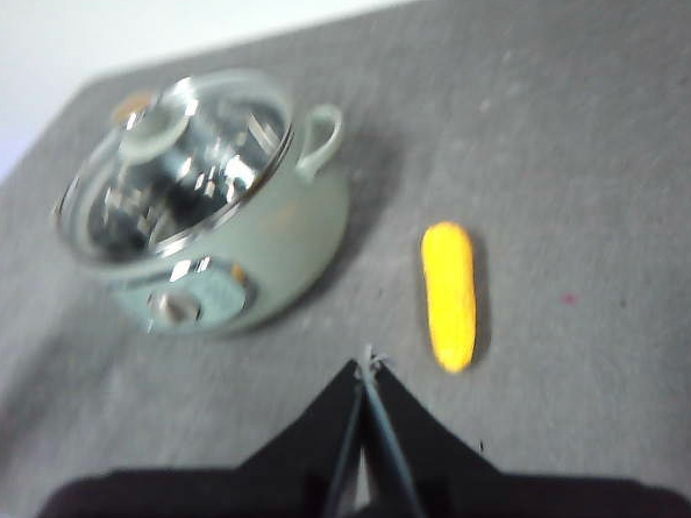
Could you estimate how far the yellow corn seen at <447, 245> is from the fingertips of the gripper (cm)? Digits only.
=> 30.3
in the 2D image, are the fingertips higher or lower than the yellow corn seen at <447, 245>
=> lower
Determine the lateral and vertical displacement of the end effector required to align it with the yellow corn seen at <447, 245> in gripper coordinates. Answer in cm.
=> 6.4 right / 6.3 down
